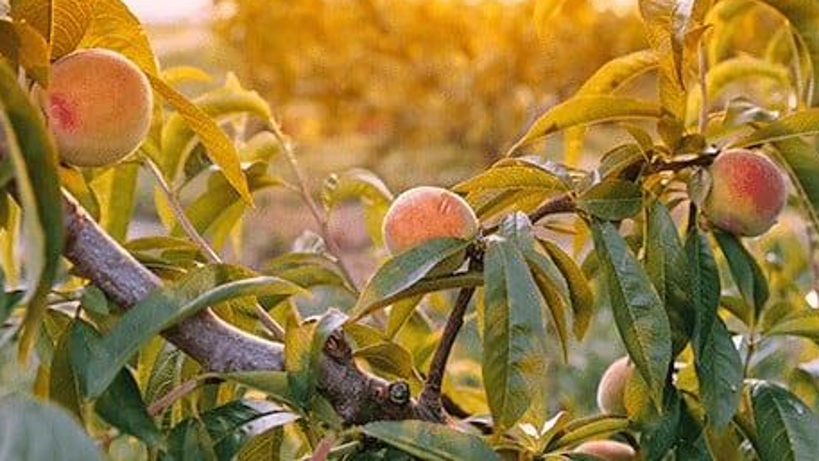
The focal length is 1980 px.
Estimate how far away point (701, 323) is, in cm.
117.9
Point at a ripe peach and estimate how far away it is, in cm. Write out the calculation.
Pixel: (97, 106)
Edges: (95, 49), (97, 165)
Size in the image = sqrt((97 - 95)^2 + (165 - 49)^2) = 116 px
Physical size ≈ 6.4 cm
Distance = focal length * physical size / size in the image = 1980 * 6.4 / 116 = 109.2 cm
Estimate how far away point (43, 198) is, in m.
0.91
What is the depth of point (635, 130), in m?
1.23
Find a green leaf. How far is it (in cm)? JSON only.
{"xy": [33, 185], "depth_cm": 91.8}
